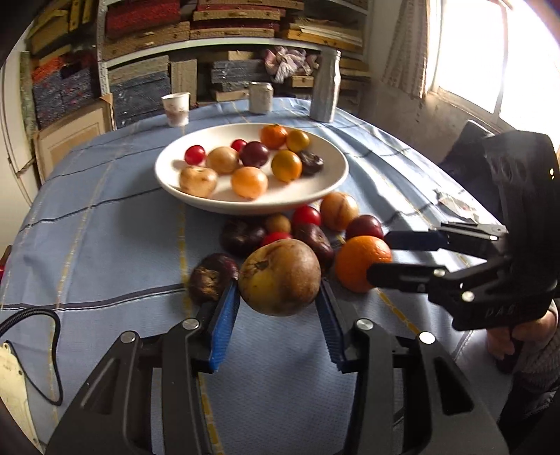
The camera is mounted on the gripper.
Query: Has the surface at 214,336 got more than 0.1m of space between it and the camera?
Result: No
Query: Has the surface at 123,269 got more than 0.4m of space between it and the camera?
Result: No
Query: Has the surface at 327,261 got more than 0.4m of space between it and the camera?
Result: No
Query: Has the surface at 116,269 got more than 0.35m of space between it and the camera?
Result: No
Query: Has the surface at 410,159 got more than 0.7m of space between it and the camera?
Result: No
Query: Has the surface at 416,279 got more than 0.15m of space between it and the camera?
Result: No
